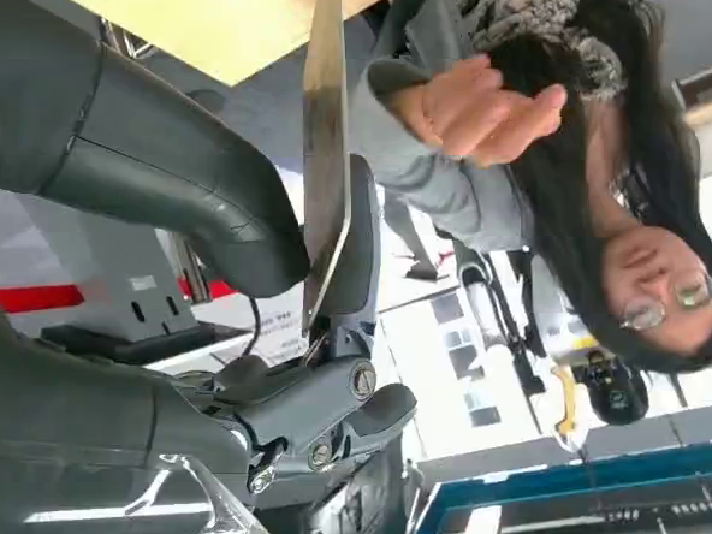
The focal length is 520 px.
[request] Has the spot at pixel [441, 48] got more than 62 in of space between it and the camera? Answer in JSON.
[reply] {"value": false}
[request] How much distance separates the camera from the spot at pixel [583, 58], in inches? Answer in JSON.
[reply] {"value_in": 29.9}
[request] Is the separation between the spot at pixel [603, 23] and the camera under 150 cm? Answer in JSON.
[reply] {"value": true}
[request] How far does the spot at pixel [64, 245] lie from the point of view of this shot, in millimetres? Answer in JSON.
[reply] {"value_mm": 1067}
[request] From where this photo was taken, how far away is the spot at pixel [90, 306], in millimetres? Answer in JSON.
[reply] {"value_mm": 1049}
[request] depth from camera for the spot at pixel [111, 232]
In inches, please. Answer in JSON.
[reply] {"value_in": 42.8}
